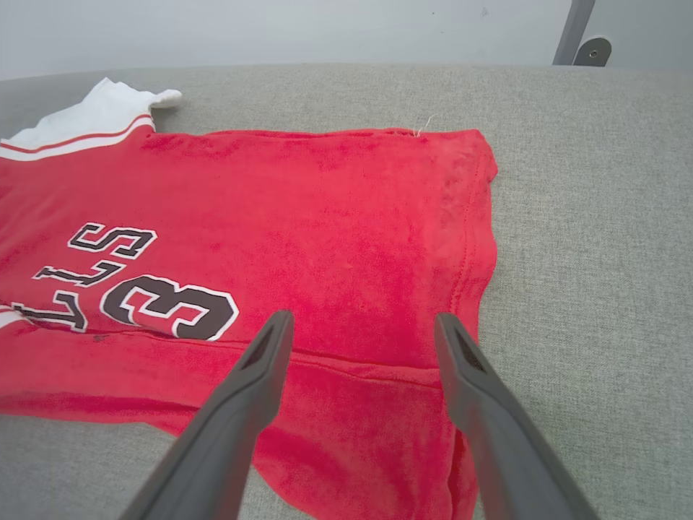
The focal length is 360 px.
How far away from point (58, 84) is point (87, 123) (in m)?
0.171

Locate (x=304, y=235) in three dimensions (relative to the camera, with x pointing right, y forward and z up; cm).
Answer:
(-2.7, 23.3, 1.6)

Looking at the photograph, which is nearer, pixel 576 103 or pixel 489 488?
pixel 489 488

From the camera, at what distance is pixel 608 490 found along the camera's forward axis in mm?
146

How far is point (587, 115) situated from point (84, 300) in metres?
0.375

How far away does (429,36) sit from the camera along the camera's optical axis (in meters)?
0.505

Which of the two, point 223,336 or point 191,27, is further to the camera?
point 191,27

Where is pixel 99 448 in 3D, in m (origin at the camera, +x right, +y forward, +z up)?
(-0.138, 0.191, -0.105)

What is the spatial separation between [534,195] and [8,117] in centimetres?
53.6

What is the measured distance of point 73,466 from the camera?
0.621 feet

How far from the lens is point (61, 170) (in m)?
0.309

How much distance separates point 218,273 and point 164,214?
7.3 centimetres

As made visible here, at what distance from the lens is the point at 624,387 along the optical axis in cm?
16.5

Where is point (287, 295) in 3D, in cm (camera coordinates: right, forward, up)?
(-3.5, 21.2, -2.1)

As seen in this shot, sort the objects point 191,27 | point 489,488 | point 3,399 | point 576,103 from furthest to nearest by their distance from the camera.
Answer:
1. point 191,27
2. point 576,103
3. point 3,399
4. point 489,488

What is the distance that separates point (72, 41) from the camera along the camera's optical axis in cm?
62.8

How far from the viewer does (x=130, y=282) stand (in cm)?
22.9

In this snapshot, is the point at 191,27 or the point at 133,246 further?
the point at 191,27

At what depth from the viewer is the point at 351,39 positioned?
53.2cm

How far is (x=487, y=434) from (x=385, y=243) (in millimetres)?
157

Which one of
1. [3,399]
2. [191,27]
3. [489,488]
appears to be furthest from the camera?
[191,27]

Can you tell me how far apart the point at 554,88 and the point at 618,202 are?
0.128 metres

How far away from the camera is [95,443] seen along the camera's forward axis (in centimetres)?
19.3
